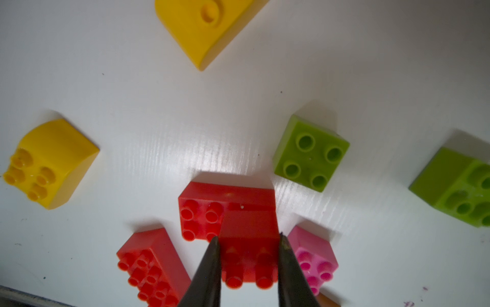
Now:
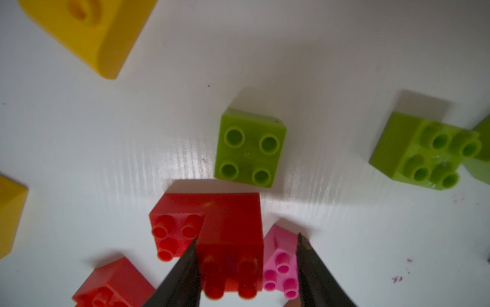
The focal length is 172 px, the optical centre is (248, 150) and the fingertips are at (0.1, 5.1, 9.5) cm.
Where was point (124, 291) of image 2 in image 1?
[161, 258]
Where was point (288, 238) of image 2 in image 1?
[309, 238]
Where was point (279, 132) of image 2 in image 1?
[344, 145]
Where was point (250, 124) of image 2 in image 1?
[321, 134]
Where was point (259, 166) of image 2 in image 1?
[317, 171]
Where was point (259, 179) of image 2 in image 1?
[315, 183]
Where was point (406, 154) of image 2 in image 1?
[452, 188]
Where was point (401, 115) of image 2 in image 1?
[452, 152]
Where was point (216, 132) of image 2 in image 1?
[278, 133]
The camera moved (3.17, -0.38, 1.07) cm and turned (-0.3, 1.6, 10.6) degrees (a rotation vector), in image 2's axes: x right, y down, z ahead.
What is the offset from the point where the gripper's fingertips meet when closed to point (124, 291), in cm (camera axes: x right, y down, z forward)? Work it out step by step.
In image 1: (161, 258)
Lens distortion: small
Without the rotation = (161, 258) rotated by (0.3, -1.6, -10.6) degrees = (177, 273)
Parallax in x = 177 - 124 = 53 px
Pixels from centre = 177 - 248 = -71 px
Depth = (focal length * move right - pixels from centre * move ahead) / parallax = (172 * 3.17 - (-71) * 1.07) / 53 = (545.24 - (-75.97)) / 53 = 621.21 / 53 = 11.7 cm
Right of the camera ≈ -8.5 cm
Down from the camera ≈ 8.9 cm
From the fingertips = (right, down, depth) - fingertips = (-8.5, 8.9, 11.7) - (0.1, 5.1, 9.5) = (-8.6, 3.8, 2.2) cm
Between the fingers? no
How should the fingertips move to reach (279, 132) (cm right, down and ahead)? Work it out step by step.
In image 1: (344, 145)
Lens distortion: small
Without the rotation = (344, 145) rotated by (0.3, -1.6, -10.6) degrees = (335, 127)
Parallax in x = 335 - 279 = 56 px
Pixels from centre = 335 - 248 = 87 px
Depth = (focal length * move right - pixels from centre * move ahead) / parallax = (172 * 3.17 - 87 * 1.07) / 56 = (545.24 - 93.09) / 56 = 452.15 / 56 = 8.1 cm
Right of the camera = (x - centre x) * depth / focal length = (279 - 248) * 8.1 / 172 = 1.5 cm
Down from the camera = (y - centre y) * depth / focal length = (132 - 150) * 8.1 / 172 = -0.8 cm
From the fingertips = (right, down, depth) - fingertips = (1.5, -0.8, 8.1) - (0.1, 5.1, 9.5) = (1.4, -5.9, -1.4) cm
Between the fingers? no
